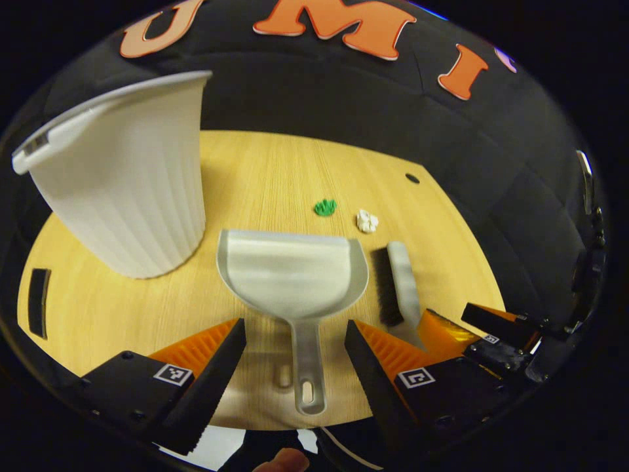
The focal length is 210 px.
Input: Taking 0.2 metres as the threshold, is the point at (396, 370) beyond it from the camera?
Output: No.
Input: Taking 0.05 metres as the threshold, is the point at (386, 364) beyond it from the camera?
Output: Yes.
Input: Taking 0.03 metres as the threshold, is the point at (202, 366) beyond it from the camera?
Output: Yes.
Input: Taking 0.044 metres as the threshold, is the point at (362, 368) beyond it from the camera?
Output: Yes.
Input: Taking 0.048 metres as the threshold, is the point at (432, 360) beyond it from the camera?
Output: Yes.
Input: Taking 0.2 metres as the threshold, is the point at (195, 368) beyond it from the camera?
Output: No.
